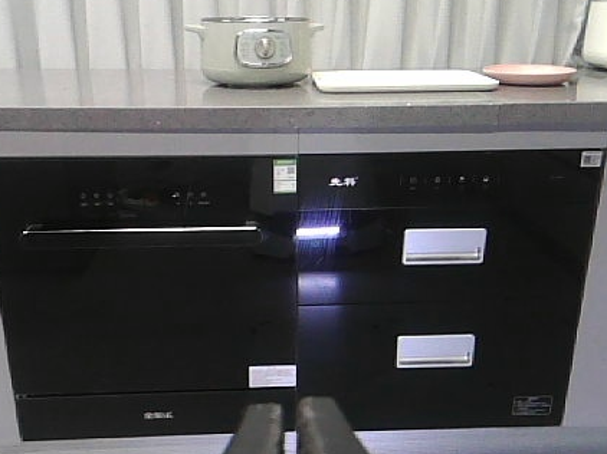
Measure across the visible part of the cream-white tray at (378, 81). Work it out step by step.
Actual size ≈ 38.1 cm
Edge pixels: (312, 81), (496, 81)
Size in pixels = 496 - 312 = 184 px
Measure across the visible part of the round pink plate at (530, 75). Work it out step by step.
Actual size ≈ 18.3 cm
Edge pixels: (483, 73), (572, 77)
Size in pixels = sqrt((572 - 483)^2 + (77 - 73)^2) = 89 px
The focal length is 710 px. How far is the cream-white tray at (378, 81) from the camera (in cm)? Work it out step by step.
Distance = focal length * actual size / size in pixels = 710 * 38.1 / 184 = 147.0 cm
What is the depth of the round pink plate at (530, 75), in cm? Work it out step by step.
Distance = focal length * actual size / size in pixels = 710 * 18.3 / 89 = 146.0 cm
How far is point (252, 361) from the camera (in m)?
1.49
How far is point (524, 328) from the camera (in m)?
1.49
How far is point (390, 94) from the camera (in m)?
1.43
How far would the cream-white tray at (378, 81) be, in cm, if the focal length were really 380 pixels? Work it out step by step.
Distance = focal length * actual size / size in pixels = 380 * 38.1 / 184 = 78.7 cm
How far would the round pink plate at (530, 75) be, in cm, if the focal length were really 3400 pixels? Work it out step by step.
Distance = focal length * actual size / size in pixels = 3400 * 18.3 / 89 = 699.1 cm
